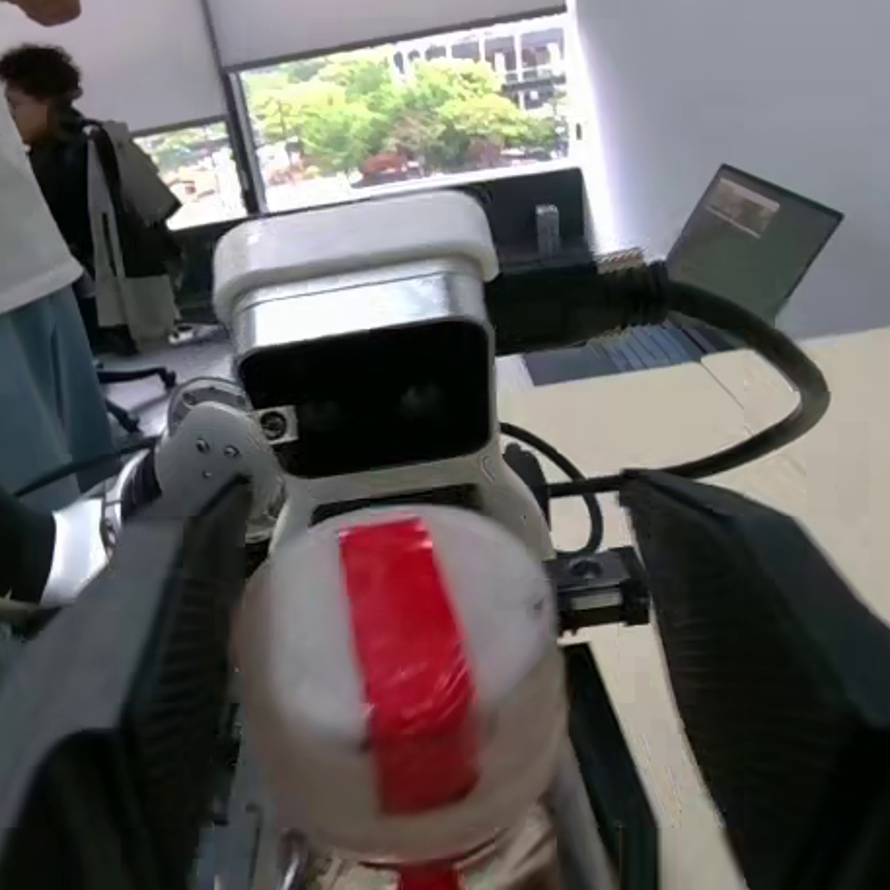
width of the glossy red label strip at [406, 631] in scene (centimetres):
1.1
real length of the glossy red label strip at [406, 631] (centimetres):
3.2
